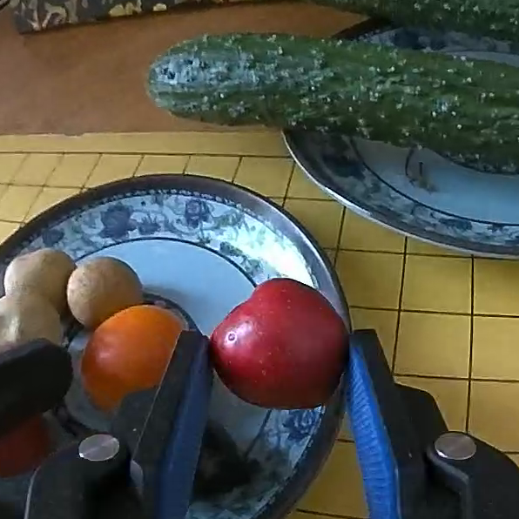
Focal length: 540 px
### For my lab report, what is the width of the red apple at (281,347)?
A) 6.1 centimetres
B) 1.4 centimetres
C) 13.0 centimetres
D) 2.9 centimetres
D

### Give me the depth of the red apple at (281,347).
A) 11.1 centimetres
B) 17.6 centimetres
C) 7.0 centimetres
D) 27.8 centimetres
A

### Can you measure the blue-patterned plate at (421,194) to the red apple at (281,347)?
A) 20.0 centimetres
B) 92.7 centimetres
C) 43.1 centimetres
D) 9.3 centimetres
D

